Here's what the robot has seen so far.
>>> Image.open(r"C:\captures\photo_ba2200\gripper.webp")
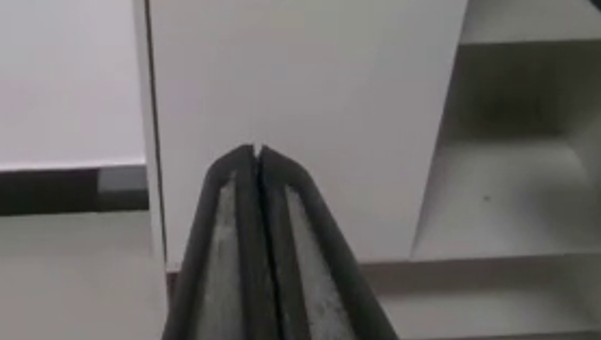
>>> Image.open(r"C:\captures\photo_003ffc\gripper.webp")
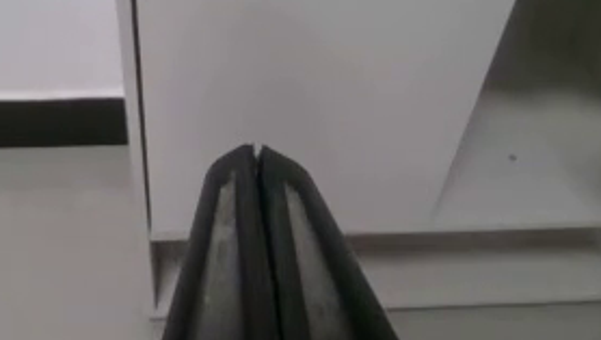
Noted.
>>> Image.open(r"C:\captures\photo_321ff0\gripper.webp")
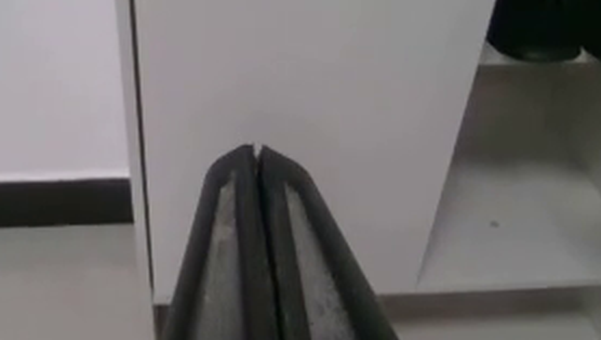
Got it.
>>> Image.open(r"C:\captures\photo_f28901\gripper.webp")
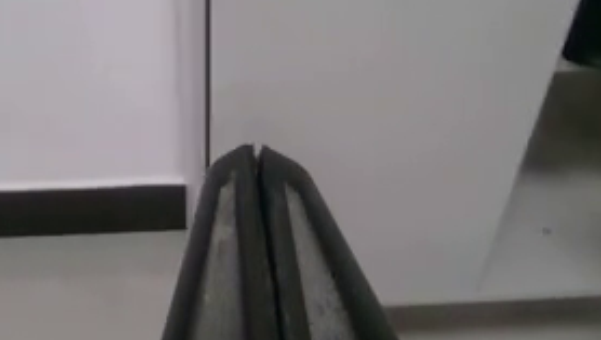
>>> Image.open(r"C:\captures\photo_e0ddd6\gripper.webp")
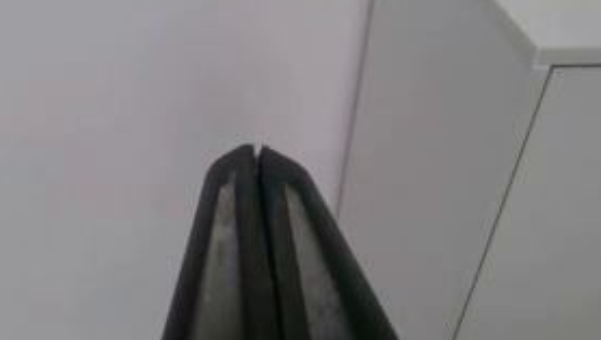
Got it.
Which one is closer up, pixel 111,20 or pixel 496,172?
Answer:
Pixel 496,172.
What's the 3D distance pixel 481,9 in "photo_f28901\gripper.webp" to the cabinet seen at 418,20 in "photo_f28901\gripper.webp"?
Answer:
34 mm.
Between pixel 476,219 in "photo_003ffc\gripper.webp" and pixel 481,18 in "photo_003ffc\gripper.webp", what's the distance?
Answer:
187 mm.
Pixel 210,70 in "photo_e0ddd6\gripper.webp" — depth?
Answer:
519 mm.
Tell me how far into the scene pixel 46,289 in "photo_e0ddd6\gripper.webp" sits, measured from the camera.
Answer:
614 mm.
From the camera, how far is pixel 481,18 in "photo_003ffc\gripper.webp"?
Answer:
392 mm.
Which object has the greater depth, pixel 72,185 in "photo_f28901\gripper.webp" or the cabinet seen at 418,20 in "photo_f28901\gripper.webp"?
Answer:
Pixel 72,185 in "photo_f28901\gripper.webp".
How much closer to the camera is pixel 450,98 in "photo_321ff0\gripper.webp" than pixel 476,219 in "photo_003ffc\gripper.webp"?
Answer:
95 mm.
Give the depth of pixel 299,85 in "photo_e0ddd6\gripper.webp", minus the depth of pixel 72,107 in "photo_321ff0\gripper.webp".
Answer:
-91 mm.
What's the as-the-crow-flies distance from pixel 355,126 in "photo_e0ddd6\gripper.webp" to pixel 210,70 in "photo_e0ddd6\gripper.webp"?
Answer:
123 mm.
